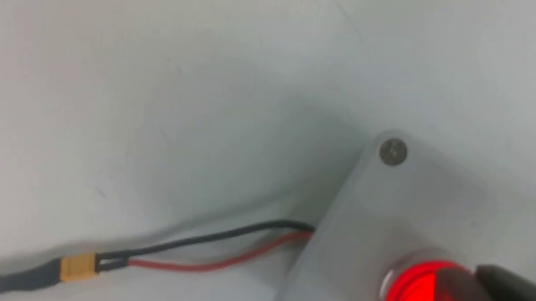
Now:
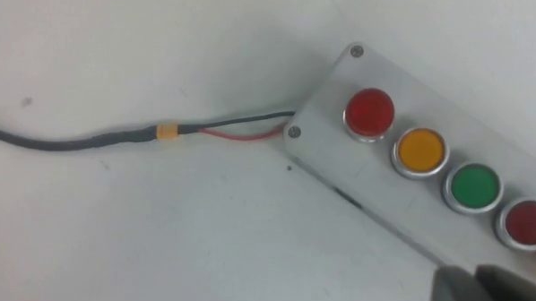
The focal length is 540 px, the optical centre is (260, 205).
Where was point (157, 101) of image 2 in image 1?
[55, 214]
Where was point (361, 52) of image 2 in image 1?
[402, 154]
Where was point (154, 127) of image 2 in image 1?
[57, 262]
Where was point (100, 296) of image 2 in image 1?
out of view
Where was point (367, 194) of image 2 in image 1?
out of view
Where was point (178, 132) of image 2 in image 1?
[97, 267]
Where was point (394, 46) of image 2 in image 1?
[452, 75]
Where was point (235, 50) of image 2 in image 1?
[171, 113]
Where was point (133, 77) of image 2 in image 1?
[11, 176]
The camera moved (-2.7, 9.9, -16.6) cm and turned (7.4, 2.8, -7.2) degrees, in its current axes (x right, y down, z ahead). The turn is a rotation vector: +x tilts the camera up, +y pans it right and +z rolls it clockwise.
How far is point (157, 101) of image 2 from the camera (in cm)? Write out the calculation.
Match in image 1: (55, 214)
Lens distortion: small
With the camera's turn undone = (55, 214) rotated by (-7.4, -2.8, 7.2) degrees = (19, 257)
Disparity in y = 257 - 101 = 156 px
Pixels from centre = 257 - 205 = 52 px
Depth = (focal length * move down - pixels from centre * move ahead) / disparity = (540 * 9.9 - 52 * (-16.6)) / 156 = (5346 - (-863.2)) / 156 = 6209.2 / 156 = 39.8 cm
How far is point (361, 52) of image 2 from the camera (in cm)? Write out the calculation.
Match in image 1: (402, 154)
Lens distortion: small
With the camera's turn undone = (402, 154) rotated by (-7.4, -2.8, 7.2) degrees = (375, 240)
Disparity in y = 240 - 52 = 188 px
Pixels from centre = 240 - 205 = 35 px
Depth = (focal length * move down - pixels from centre * move ahead) / disparity = (540 * 9.9 - 35 * (-16.6)) / 188 = (5346 - (-581)) / 188 = 5927 / 188 = 31.5 cm
